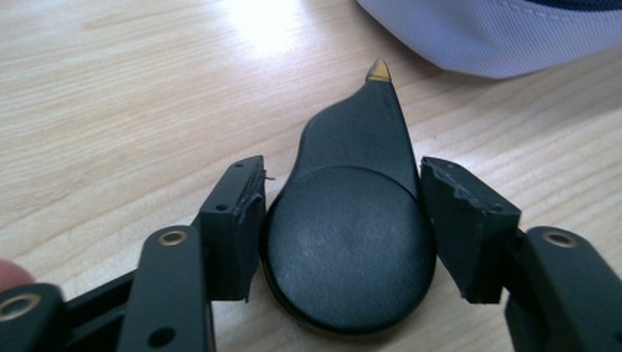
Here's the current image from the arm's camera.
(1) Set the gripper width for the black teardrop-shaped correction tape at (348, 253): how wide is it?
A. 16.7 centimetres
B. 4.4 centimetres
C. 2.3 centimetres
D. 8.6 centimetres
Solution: B.
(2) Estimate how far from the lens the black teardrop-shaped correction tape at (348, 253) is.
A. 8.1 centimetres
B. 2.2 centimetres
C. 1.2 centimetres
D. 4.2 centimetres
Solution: A.
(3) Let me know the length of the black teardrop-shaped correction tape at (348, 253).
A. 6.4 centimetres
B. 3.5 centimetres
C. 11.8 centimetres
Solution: A.
